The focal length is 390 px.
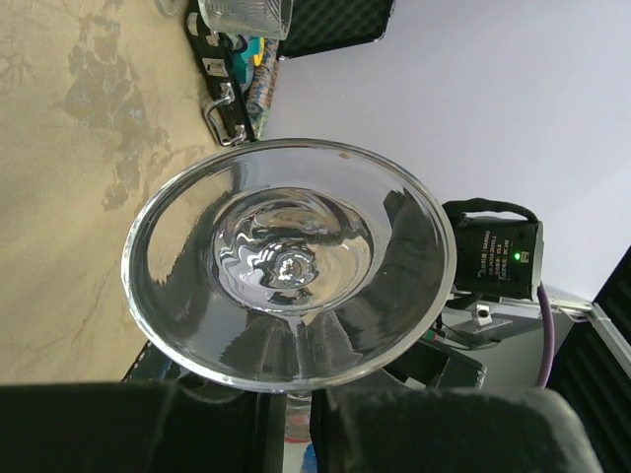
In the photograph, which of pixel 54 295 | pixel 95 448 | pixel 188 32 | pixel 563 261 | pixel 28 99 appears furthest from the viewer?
pixel 563 261

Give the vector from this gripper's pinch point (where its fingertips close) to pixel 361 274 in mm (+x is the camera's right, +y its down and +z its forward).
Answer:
(20, -14, -34)

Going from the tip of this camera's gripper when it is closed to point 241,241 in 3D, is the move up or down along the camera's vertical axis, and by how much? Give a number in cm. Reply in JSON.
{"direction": "up", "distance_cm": 2.4}

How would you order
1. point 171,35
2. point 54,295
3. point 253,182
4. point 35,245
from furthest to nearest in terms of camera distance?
point 171,35, point 54,295, point 35,245, point 253,182

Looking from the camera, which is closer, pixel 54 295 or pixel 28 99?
pixel 28 99

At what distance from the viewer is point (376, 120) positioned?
2.822 ft

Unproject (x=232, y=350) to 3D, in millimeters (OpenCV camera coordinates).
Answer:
(-20, 25, 86)

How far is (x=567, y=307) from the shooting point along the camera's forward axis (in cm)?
104.8

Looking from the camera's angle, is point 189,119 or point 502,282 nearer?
point 502,282

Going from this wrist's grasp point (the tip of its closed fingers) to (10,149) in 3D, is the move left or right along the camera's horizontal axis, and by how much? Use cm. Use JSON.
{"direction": "left", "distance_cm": 16.7}

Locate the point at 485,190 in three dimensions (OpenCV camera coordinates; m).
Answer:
(0.391, -0.117, 0.914)

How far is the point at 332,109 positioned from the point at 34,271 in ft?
2.362

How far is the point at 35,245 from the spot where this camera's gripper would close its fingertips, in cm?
19.9

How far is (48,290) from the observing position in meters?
0.260

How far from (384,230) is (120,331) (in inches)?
13.44

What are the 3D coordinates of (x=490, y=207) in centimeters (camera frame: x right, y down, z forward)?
(12.9, -2.5, 29.3)

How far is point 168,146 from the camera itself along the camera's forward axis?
1.338 ft

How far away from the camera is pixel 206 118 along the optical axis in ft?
1.612

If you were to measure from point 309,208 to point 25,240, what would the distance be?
0.213 meters

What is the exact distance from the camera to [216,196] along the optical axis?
109mm

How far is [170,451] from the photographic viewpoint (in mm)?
30

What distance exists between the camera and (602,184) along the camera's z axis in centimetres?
87.5

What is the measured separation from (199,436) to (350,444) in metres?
0.015

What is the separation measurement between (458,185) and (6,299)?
34.53 inches

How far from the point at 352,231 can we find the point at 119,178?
0.281m

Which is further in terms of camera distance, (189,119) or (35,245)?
(189,119)

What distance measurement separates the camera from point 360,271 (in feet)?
0.376
